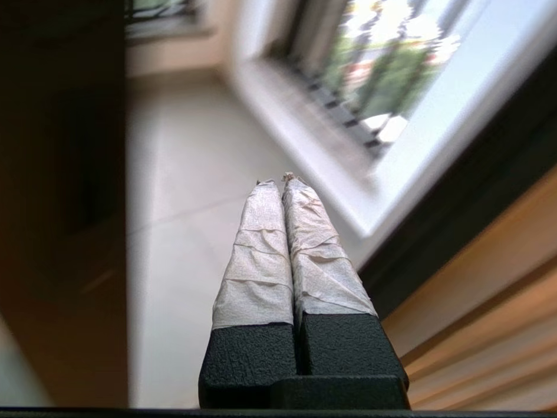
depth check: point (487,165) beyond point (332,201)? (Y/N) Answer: N
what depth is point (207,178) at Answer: 1.65 m
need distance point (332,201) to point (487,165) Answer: 1.08 m
